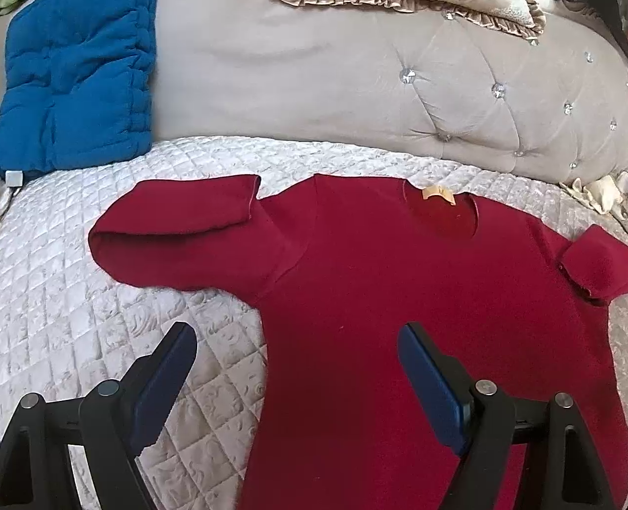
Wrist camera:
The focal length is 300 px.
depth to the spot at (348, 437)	177 mm
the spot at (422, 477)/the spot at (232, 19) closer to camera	the spot at (422, 477)
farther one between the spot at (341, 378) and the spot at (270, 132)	the spot at (270, 132)
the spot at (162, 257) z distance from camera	266 mm
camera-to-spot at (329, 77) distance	430 mm
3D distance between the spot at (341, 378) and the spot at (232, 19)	538 mm
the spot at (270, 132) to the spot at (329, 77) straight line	146 mm
